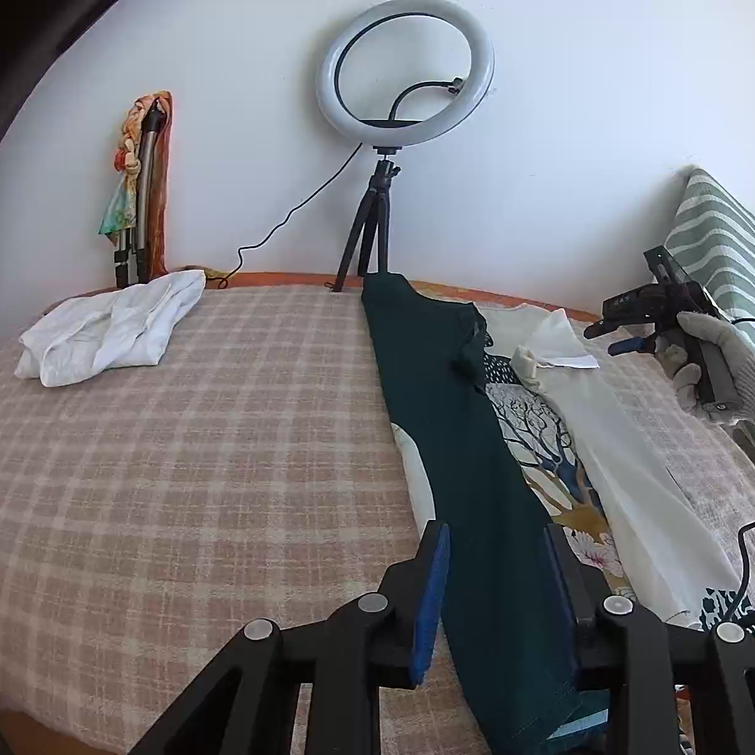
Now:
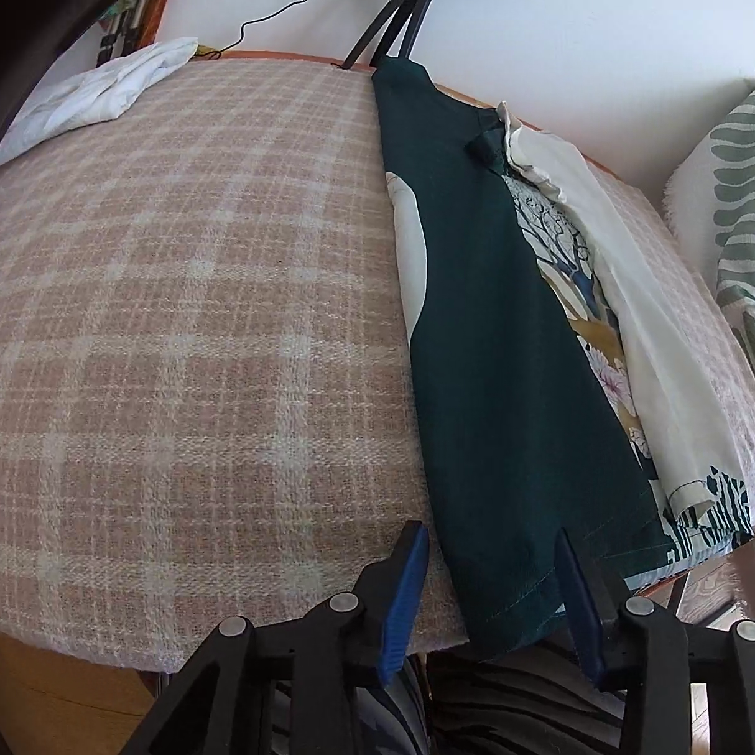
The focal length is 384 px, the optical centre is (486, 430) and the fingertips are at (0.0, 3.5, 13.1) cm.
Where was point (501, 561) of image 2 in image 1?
[512, 700]
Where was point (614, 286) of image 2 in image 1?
[594, 465]
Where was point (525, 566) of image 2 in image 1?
[531, 702]
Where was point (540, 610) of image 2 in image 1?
[543, 729]
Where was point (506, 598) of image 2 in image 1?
[514, 729]
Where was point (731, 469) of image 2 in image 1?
[728, 584]
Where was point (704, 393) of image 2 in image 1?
[692, 528]
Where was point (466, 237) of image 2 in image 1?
[462, 470]
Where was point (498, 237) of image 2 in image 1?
[486, 460]
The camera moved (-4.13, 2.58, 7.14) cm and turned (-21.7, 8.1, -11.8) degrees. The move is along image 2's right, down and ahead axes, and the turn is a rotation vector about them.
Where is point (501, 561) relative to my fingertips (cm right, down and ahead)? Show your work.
In image 1: (512, 700)
Lens distortion: too large to triangulate
Depth ≈ 12.4 cm
Right of the camera ≈ 0.5 cm
Down from the camera ≈ 4.4 cm
Offset = (right, down, depth) − fingertips = (0.5, 4.4, 12.4) − (0.0, 3.5, 13.1) = (0.5, 0.9, -0.7) cm
If I closed now, would that point be between the fingertips? yes
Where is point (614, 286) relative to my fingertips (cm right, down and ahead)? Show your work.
In image 1: (594, 465)
Lens distortion: too large to triangulate
Depth ≈ 25.8 cm
Right of the camera ≈ 9.4 cm
Down from the camera ≈ -10.7 cm
Offset = (right, down, depth) − fingertips = (9.4, -10.7, 25.8) − (0.0, 3.5, 13.1) = (9.4, -14.2, 12.7) cm
If I closed now, would that point be between the fingertips? no
